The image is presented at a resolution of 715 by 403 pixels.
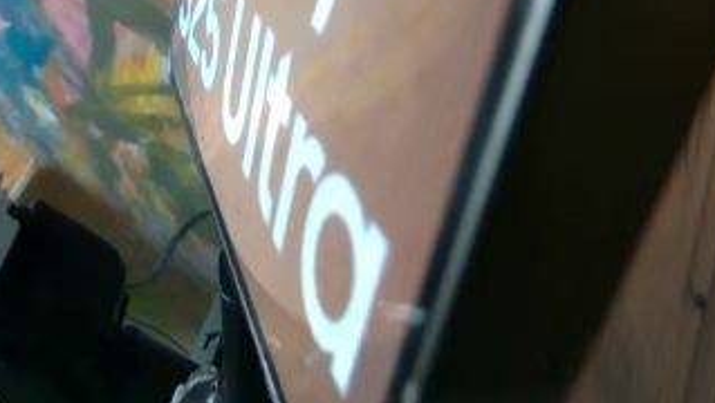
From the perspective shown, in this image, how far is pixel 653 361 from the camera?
263 millimetres

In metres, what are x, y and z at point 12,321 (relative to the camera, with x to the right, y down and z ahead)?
(-0.152, 0.054, 0.305)

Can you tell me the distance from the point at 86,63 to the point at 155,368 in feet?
3.008

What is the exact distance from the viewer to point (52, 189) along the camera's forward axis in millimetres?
1580

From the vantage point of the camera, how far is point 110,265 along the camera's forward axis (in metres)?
0.342

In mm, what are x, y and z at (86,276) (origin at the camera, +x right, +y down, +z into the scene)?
(-128, 36, 332)

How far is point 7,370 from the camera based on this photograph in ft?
0.992

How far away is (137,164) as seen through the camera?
137.0 cm

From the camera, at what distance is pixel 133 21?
1.020 meters

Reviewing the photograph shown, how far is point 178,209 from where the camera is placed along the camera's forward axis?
146.9cm

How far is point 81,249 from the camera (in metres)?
0.333

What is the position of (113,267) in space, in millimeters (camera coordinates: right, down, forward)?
(-119, 33, 343)

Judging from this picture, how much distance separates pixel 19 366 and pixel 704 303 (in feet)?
0.878

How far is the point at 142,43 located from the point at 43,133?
452 millimetres

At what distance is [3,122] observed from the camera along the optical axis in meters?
1.396
